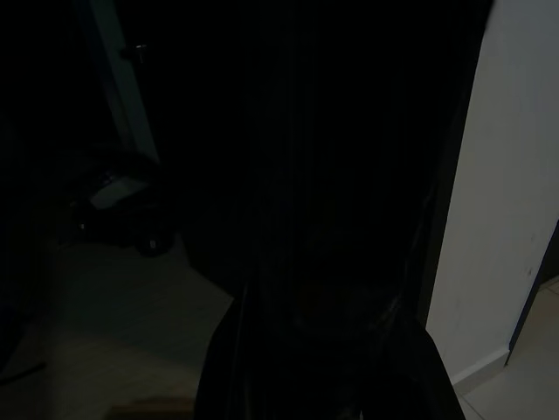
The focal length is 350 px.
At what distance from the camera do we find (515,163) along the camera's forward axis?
550 millimetres

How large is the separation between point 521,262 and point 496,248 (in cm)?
12.5

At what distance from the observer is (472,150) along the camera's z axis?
0.49m

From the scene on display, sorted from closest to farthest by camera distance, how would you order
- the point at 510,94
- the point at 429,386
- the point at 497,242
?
the point at 429,386
the point at 510,94
the point at 497,242

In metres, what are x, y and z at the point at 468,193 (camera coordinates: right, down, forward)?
(0.291, -0.019, 0.534)

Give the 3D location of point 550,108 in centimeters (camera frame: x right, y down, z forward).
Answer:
(40.6, -14.4, 52.1)

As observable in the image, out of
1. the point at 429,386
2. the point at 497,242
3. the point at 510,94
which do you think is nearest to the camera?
the point at 429,386

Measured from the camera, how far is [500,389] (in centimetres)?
89.8

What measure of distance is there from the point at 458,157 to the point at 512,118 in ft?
0.34

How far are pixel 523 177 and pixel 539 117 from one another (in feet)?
0.34

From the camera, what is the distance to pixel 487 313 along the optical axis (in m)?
0.77

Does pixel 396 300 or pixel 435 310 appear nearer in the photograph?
pixel 396 300

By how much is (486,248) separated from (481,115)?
0.942 ft

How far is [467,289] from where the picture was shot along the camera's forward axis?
0.68 m

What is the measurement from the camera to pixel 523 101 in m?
0.49

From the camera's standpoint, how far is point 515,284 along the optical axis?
765mm

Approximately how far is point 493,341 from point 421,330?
973 millimetres

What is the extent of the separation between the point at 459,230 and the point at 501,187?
9.6cm

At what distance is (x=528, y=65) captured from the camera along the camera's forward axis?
456 mm

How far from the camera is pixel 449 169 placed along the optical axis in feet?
1.57

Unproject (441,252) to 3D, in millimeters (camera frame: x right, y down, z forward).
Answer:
(268, 75, 574)

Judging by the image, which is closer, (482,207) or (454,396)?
(454,396)
